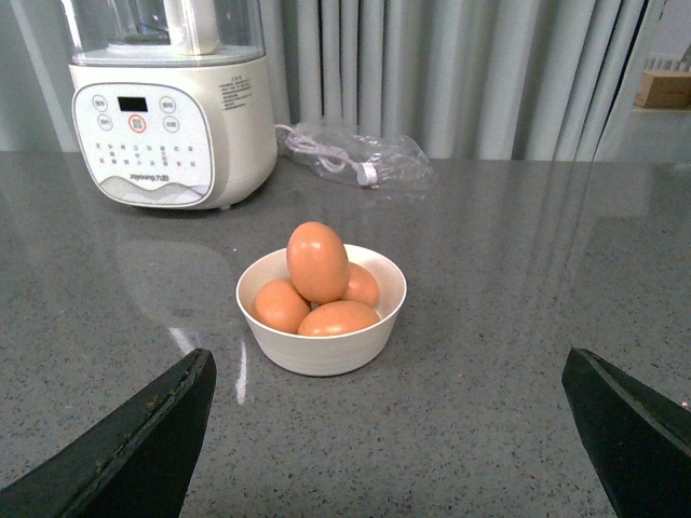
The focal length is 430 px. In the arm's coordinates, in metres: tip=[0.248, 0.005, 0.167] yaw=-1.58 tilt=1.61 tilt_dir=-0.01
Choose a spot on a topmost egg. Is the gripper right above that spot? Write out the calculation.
Topmost egg: pixel (317, 261)
Where the gripper would land: below the picture
Gap right in the picture ≈ -0.030 m
Gap up in the picture ≈ 0.179 m
Picture right, in the arm's axes = (cos(yaw), sin(yaw)) = (cos(-1.58), sin(-1.58)) = (-0.009, -1.000)
Picture up, in the arm's axes = (-sin(yaw), cos(yaw)) = (1.000, -0.009)
Move = gap right × picture right + gap up × picture up = -0.030 × (-0.009, -1.000) + 0.179 × (1.000, -0.009) = (0.179, 0.028) m
Goal = tip + move = (0.248, 0.005) + (0.179, 0.028) = (0.427, 0.033) m
Length of the move = √(0.179² + 0.028²) = 0.181 m
Lined up (within 0.02 m)? 0.181 ≥ 0.02, so no
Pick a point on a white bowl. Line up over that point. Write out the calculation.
White bowl: pixel (325, 351)
Where the gripper would land: below the picture
Gap right in the picture ≈ -0.024 m
Gap up in the picture ≈ 0.133 m
Picture right, in the arm's axes = (cos(yaw), sin(yaw)) = (cos(-1.58), sin(-1.58)) = (-0.009, -1.000)
Picture up, in the arm's axes = (-sin(yaw), cos(yaw)) = (1.000, -0.009)
Move = gap right × picture right + gap up × picture up = -0.024 × (-0.009, -1.000) + 0.133 × (1.000, -0.009) = (0.133, 0.023) m
Goal = tip + move = (0.248, 0.005) + (0.133, 0.023) = (0.381, 0.028) m
Length of the move = √(0.133² + 0.023²) = 0.135 m
Lined up to begin with (within 0.02 m)? 0.135 ≥ 0.02, so no
